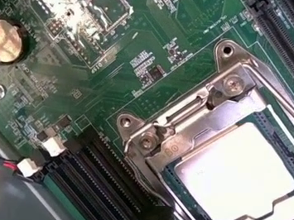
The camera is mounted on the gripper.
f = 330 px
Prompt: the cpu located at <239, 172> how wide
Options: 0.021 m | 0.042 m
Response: 0.042 m

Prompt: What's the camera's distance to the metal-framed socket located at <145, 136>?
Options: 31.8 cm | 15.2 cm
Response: 15.2 cm

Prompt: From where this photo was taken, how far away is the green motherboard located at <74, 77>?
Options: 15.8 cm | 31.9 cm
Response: 15.8 cm

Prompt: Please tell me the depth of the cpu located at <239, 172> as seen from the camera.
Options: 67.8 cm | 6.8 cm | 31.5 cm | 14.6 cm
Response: 14.6 cm

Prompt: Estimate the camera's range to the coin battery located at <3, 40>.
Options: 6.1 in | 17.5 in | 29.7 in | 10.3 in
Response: 6.1 in

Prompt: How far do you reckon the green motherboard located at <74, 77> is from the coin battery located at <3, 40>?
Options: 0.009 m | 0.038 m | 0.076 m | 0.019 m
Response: 0.038 m

